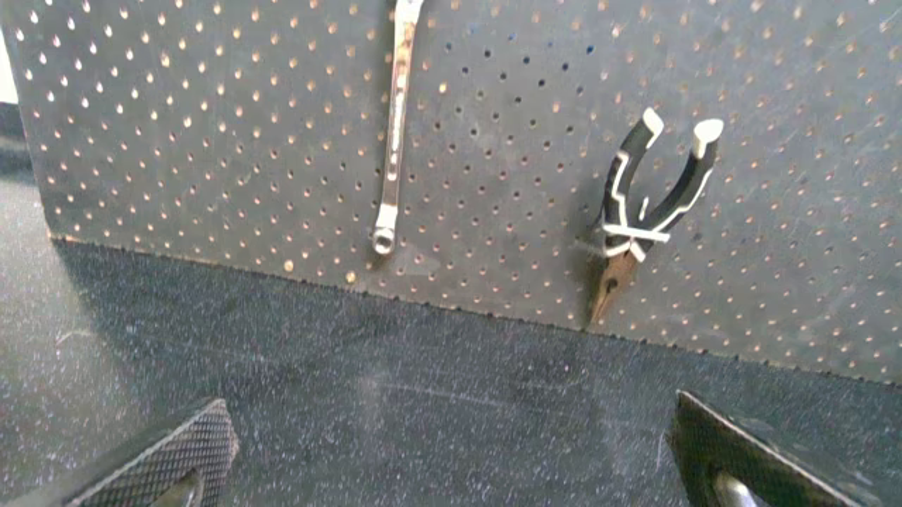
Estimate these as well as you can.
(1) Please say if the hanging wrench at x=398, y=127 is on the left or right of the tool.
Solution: Left.
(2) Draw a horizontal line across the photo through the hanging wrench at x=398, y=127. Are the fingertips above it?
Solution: No.
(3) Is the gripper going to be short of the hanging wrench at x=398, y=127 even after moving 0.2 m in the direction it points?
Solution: Yes.
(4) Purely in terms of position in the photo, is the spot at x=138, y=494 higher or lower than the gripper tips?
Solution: Lower.
